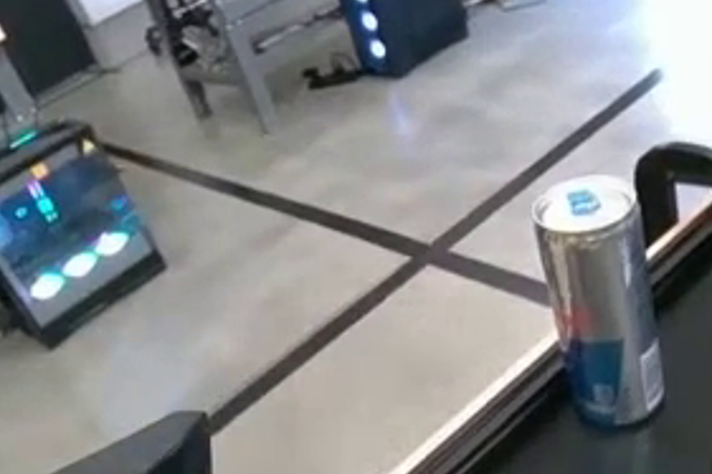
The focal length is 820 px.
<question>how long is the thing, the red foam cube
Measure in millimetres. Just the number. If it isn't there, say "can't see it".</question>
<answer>can't see it</answer>
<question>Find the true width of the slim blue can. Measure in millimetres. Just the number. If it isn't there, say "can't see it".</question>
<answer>50</answer>
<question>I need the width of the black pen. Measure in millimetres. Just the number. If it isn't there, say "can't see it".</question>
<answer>can't see it</answer>
